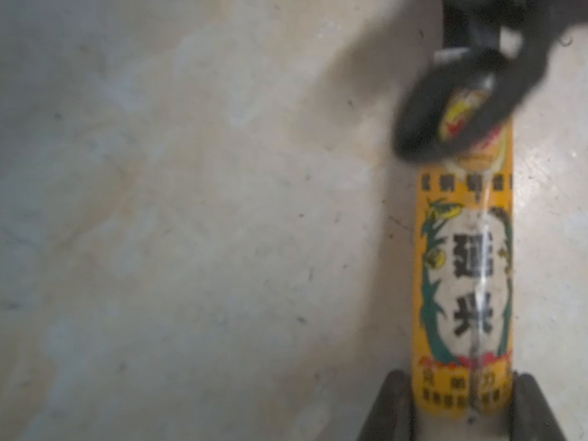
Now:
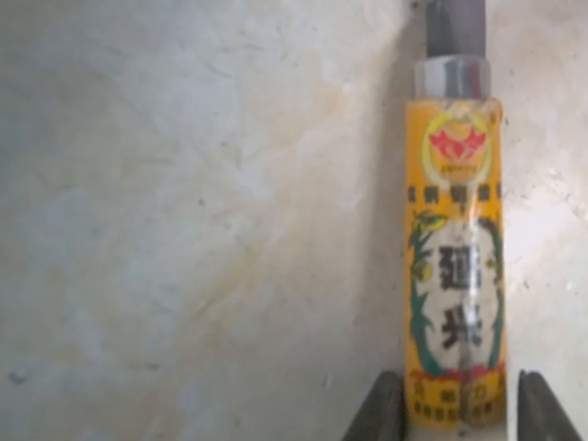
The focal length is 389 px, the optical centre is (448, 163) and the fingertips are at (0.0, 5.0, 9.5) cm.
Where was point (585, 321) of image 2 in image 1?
[518, 250]
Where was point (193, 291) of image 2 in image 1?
[55, 219]
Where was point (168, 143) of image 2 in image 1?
[10, 46]
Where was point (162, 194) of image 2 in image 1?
[6, 106]
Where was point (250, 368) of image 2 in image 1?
[133, 306]
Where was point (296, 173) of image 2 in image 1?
[175, 83]
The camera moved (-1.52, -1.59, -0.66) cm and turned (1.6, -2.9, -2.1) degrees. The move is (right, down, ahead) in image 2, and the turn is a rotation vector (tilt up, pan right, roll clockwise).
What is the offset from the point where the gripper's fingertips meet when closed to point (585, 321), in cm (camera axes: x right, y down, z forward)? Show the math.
In image 1: (518, 250)
Lens distortion: small, but non-square pixels can throw off triangulation
Estimated depth: about 10.9 cm
Right of the camera: about 3.8 cm
Down from the camera: about 4.1 cm
From the fingertips = (right, down, depth) - fingertips = (3.8, 4.1, 10.9) - (0.0, 5.0, 9.5) = (3.8, -0.9, 1.4) cm
Between the fingers? no
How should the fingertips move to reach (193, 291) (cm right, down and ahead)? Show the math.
In image 1: (55, 219)
Lens distortion: small
Without the rotation = (55, 219) rotated by (-1.6, 2.9, 2.1) degrees = (90, 214)
Shift in x = 90 - 193 = -103 px
Pixels from centre = 90 - 448 = -358 px
Depth = (focal length * move right - pixels from centre * move ahead) / shift = (389 * (-1.52) - (-358) * (-0.66)) / (-103) = (-591.28 - 236.28) / (-103) = -827.56 / (-103) = 8.0 cm
Right of the camera = (x - centre x) * depth / focal length = (193 - 448) * 8.0 / 389 = -5.2 cm
Down from the camera = (y - centre y) * depth / focal length = (291 - 163) * 8.0 / 389 = 2.6 cm
From the fingertips = (right, down, depth) - fingertips = (-5.2, 2.6, 8.0) - (0.0, 5.0, 9.5) = (-5.2, -2.4, -1.5) cm
Between the fingers? no
